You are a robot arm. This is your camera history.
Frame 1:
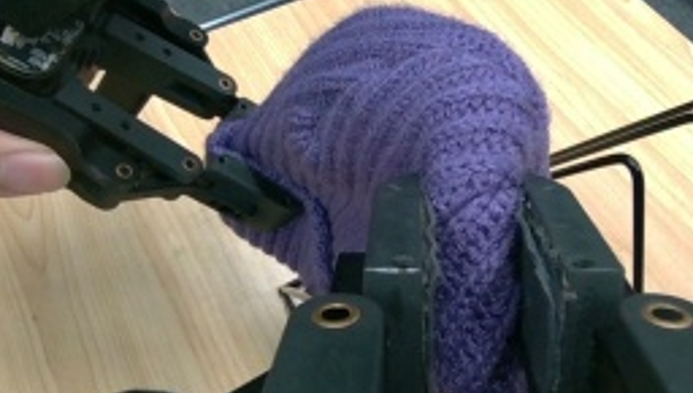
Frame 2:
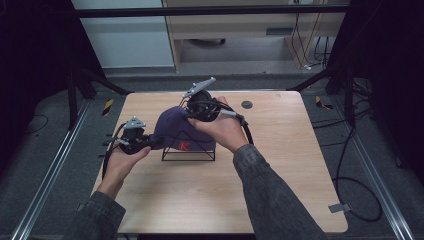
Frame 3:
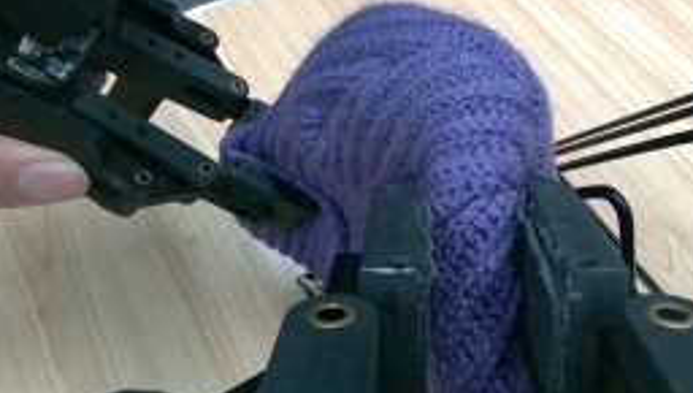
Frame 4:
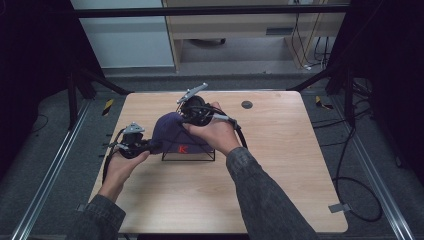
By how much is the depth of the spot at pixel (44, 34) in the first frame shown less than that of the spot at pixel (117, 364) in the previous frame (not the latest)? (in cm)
13.7 cm
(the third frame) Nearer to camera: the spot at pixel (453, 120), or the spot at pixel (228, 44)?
The spot at pixel (453, 120)
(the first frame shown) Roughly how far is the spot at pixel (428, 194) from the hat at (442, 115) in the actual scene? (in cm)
2.4 cm
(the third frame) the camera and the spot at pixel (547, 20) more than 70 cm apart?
No
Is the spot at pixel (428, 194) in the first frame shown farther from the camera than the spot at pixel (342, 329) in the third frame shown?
Yes
